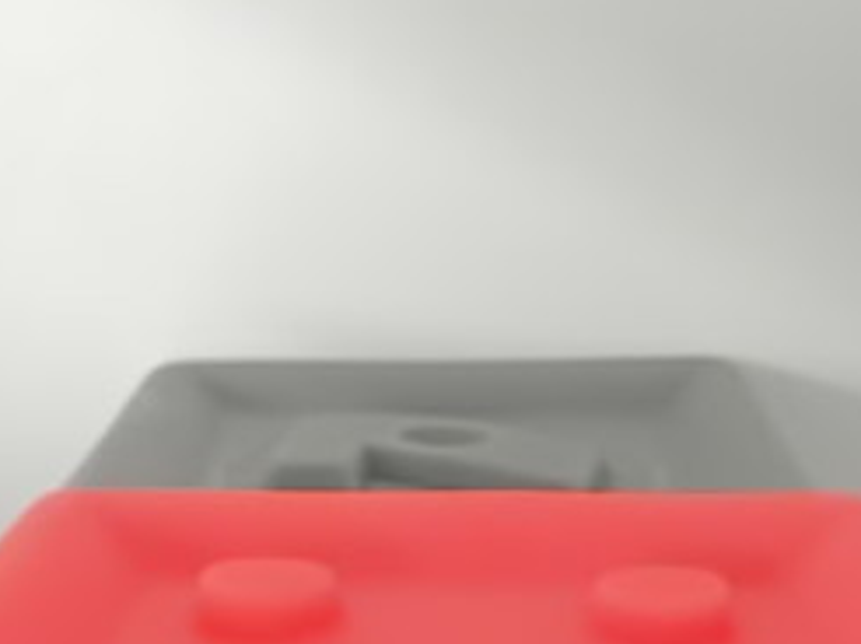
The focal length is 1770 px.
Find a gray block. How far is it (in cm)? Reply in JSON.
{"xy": [239, 428], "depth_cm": 15.4}
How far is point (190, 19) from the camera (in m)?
0.157
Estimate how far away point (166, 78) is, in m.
0.158
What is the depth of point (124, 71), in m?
0.158
